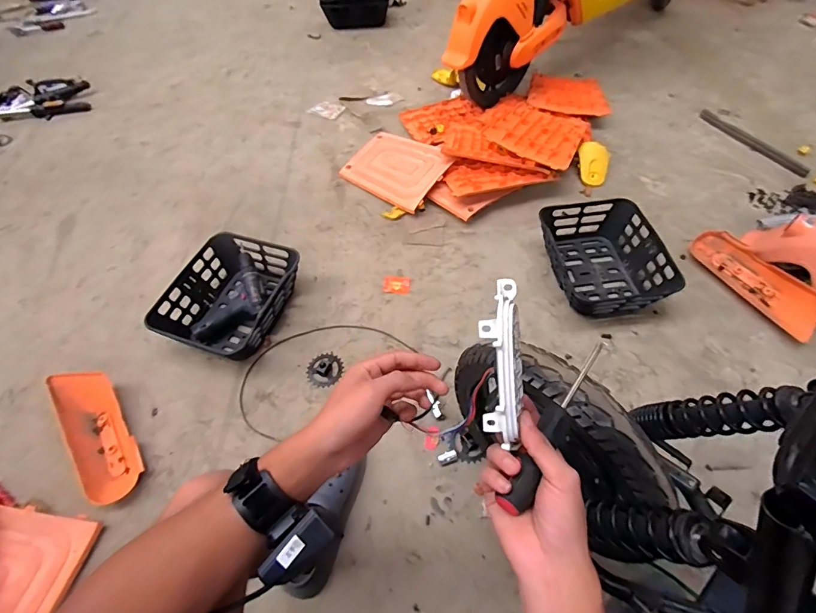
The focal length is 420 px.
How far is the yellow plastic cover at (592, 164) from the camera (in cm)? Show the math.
Endpoints: (593, 141), (593, 187)
Actual size ≈ 14.8 cm
Size in the image = 187 − 141 = 46 px
Depth = focal length × actual size ÷ size in the image = 420 × 14.8 ÷ 46 = 135.1 cm
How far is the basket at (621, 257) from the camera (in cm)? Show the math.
Endpoints: (579, 202), (630, 313)
Actual size ≈ 32.2 cm
Size in the image = √((630 − 579)² + (313 − 202)²) = 122 px
Depth = focal length × actual size ÷ size in the image = 420 × 32.2 ÷ 122 = 110.9 cm
